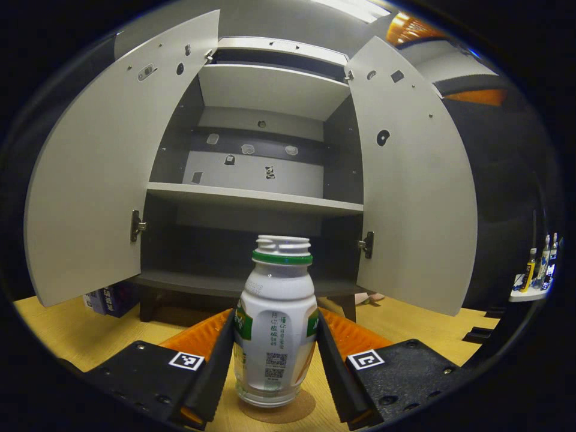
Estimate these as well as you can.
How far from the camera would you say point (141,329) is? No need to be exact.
11 inches.
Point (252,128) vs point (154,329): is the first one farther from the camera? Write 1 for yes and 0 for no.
1
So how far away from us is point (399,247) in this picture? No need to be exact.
12 inches.
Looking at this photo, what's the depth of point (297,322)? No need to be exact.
4 inches.
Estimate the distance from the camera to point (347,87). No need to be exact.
18 inches.
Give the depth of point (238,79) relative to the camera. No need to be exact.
18 inches.
